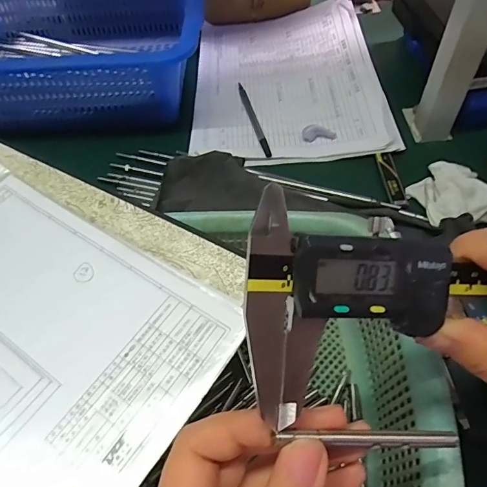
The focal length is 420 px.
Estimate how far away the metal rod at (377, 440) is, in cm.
16.3
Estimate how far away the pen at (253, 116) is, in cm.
49.1
